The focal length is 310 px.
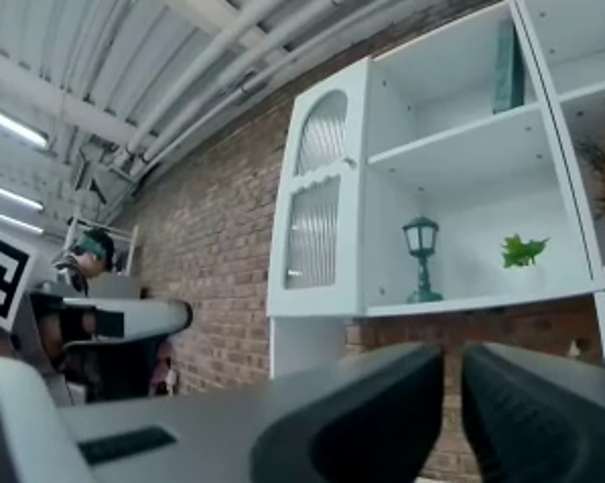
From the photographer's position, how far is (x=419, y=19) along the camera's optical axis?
1108mm

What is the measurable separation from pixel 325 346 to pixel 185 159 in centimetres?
247.6

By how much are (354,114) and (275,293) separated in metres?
0.474

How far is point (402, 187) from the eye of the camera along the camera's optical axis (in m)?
0.746

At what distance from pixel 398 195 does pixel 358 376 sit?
2.290 ft

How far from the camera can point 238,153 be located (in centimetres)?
200.7

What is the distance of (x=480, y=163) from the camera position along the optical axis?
581 millimetres

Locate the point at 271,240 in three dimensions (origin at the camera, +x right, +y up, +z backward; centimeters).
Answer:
(-14.2, 0.4, -147.7)

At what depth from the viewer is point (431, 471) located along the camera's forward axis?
719 millimetres

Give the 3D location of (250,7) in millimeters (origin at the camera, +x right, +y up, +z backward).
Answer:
(-343, 1081, -1320)

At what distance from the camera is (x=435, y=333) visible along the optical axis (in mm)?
777

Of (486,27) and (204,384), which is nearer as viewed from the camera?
(486,27)

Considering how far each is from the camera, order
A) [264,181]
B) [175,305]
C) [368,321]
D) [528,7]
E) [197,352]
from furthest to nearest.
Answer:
[197,352] → [264,181] → [368,321] → [528,7] → [175,305]

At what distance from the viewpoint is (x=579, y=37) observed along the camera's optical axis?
0.425 m

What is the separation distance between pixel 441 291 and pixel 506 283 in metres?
0.169

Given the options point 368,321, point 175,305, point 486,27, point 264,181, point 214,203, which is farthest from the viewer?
point 214,203

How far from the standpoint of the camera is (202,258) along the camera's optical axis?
6.617 ft

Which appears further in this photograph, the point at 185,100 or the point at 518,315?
the point at 185,100

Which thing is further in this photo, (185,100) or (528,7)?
(185,100)

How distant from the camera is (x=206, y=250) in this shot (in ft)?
6.545

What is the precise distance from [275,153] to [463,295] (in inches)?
49.76

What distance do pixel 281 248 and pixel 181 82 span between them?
1.650 metres

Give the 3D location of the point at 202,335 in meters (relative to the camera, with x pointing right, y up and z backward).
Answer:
(-0.570, -0.514, -1.824)
